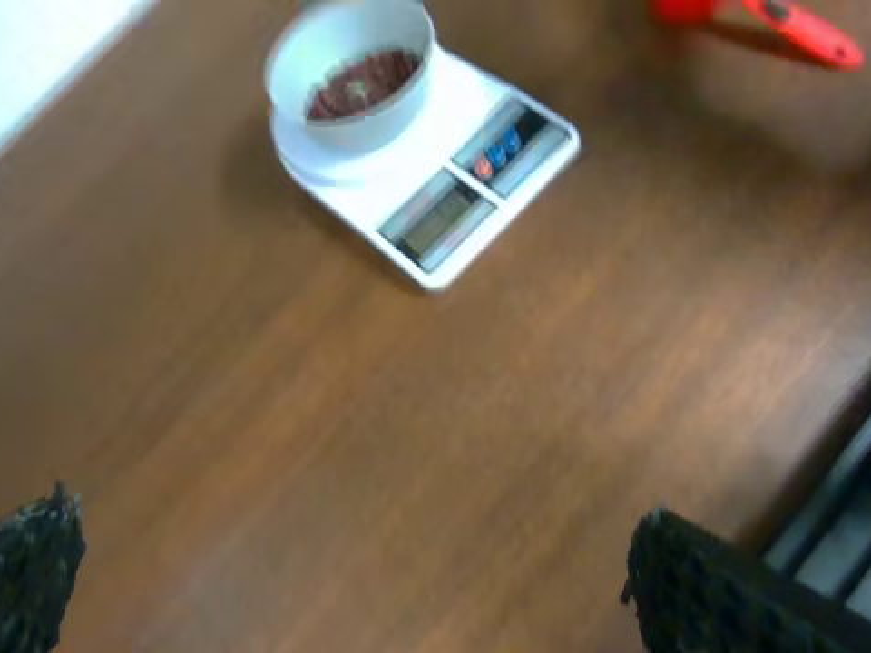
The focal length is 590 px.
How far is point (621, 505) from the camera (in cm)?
32.3
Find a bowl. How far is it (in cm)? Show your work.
Pixel: (342, 29)
Edges: (265, 76), (427, 76)
Span in pixels = 427 - 265 = 162 px
Actual span ~ 11.5 cm
Depth = focal length * actual span / span in pixels = 590 * 11.5 / 162 = 41.9 cm
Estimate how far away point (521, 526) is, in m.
0.333
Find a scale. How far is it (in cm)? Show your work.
Pixel: (427, 193)
Edges: (343, 220), (485, 72)
Span in pixels = sqrt((485 - 343)**2 + (220 - 72)**2) = 205 px
Actual span ~ 15.5 cm
Depth = focal length * actual span / span in pixels = 590 * 15.5 / 205 = 44.6 cm
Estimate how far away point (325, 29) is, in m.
0.440
